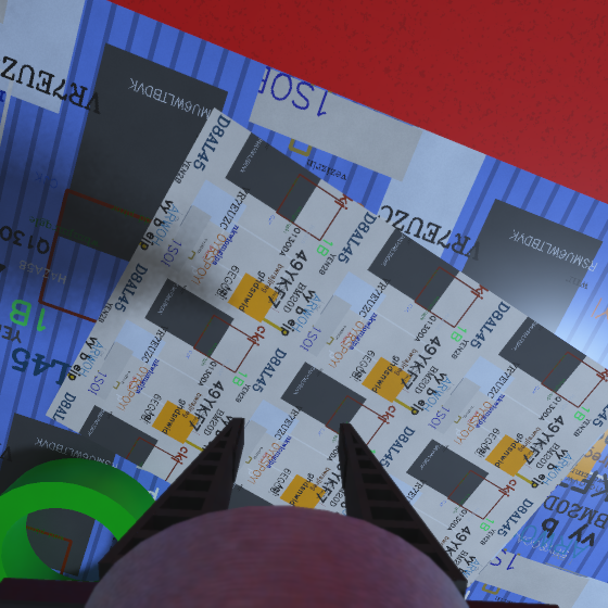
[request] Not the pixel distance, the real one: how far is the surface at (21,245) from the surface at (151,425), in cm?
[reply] 12.9 cm
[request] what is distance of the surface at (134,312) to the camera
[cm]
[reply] 25.5 cm
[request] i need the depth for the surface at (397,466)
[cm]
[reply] 27.6 cm
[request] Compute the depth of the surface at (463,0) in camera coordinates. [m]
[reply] 0.219 m
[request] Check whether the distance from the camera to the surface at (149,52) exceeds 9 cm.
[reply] yep
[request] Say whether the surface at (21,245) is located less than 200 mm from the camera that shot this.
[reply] nope
